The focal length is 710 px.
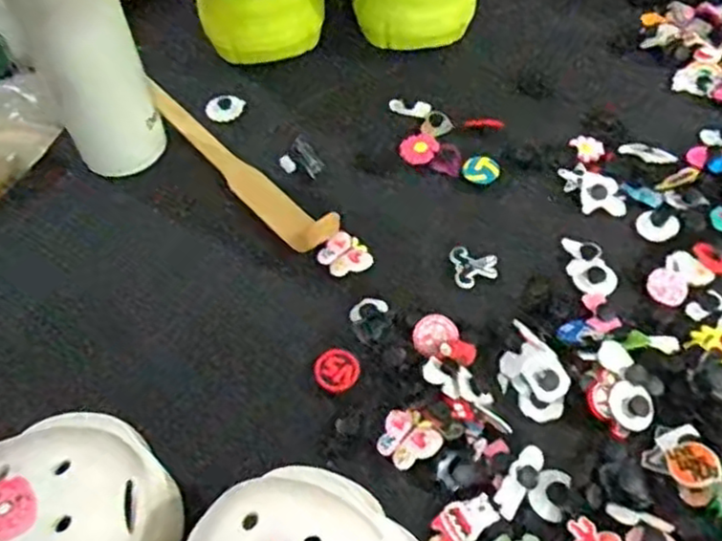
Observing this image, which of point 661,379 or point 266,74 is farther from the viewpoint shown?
point 266,74

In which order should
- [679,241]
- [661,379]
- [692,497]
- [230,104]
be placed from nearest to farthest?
[692,497] < [661,379] < [679,241] < [230,104]

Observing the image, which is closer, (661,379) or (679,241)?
(661,379)

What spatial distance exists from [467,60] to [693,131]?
0.18 metres

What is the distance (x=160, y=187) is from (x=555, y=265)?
0.900 feet

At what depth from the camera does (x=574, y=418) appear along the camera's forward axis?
0.39 m

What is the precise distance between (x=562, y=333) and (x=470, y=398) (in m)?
0.07

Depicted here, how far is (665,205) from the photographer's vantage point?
0.47 m

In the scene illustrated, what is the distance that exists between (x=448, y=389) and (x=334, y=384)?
66mm

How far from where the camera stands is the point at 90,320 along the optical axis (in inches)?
18.17

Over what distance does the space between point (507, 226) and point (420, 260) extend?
6.8cm

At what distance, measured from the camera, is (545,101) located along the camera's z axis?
1.804ft

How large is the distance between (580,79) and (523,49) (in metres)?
0.05

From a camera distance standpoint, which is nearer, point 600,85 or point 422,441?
point 422,441

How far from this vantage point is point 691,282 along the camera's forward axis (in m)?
0.43

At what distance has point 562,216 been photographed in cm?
47.2

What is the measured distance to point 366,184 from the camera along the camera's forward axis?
489mm

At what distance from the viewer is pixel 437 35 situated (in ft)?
1.89

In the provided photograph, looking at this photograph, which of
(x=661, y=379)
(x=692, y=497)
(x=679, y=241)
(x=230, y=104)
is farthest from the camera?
(x=230, y=104)

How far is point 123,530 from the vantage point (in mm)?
302

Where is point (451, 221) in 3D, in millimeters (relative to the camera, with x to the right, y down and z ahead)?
(61, -33, 473)

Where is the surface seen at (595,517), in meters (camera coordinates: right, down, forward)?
(0.115, 0.121, 0.352)

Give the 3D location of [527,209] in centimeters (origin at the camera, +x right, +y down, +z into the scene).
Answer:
(11.2, -4.1, 48.0)
